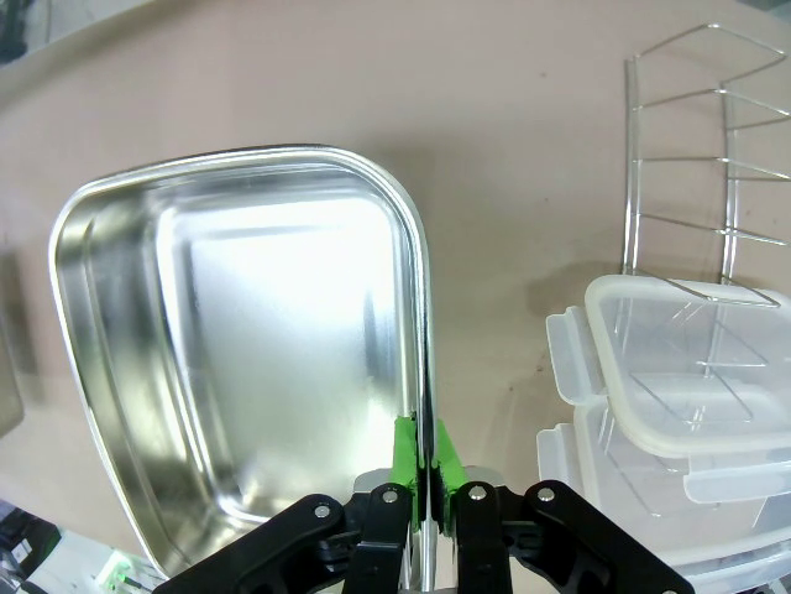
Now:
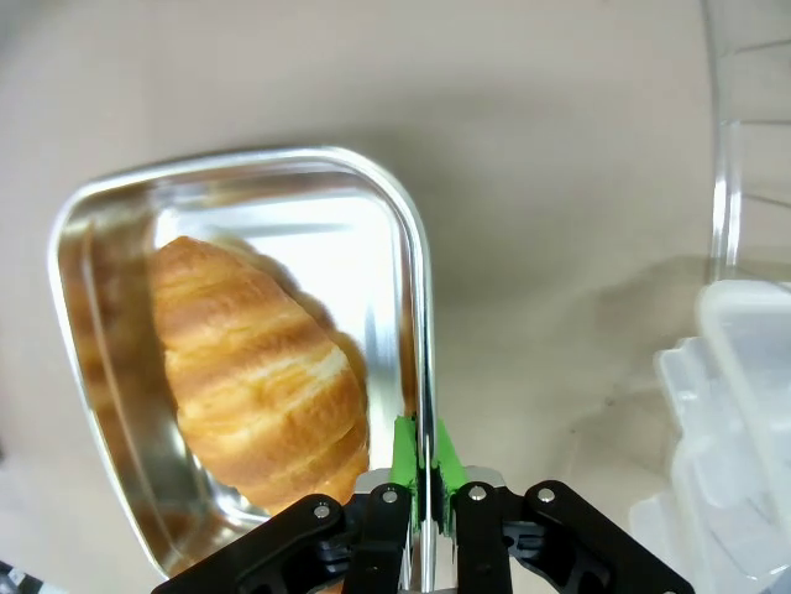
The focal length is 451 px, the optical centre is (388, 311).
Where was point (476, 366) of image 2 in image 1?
[439, 333]
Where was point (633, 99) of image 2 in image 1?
[556, 147]
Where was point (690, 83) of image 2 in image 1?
[603, 133]
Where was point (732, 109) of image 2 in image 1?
[639, 150]
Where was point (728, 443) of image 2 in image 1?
[587, 372]
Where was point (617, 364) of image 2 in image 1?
[543, 338]
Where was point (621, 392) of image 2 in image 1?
[547, 361]
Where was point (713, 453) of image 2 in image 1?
[574, 376]
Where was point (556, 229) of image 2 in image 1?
[496, 238]
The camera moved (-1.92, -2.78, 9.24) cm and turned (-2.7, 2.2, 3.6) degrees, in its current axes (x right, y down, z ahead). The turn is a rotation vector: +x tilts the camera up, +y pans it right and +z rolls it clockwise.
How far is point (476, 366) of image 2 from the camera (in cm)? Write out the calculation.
Same point in image 1: (439, 333)
Lens distortion: small
Without the rotation = (439, 333) rotated by (2.7, -2.2, -3.6) degrees = (422, 309)
Shift in y = 309 − 366 = -57 px
Pixels from centre = 309 − 311 = -2 px
Depth = (focal length × move down − pixels from centre × move ahead) ÷ shift = (451 × (-2.78) − (-2) × 9.24) ÷ (-57) = (-1253.78 − (-18.48)) ÷ (-57) = -1235.3 ÷ (-57) = 21.7 cm
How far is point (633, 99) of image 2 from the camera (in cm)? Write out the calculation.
Same point in image 1: (556, 147)
Lens distortion: too large to triangulate
Depth by eye ≈ 16.1 cm
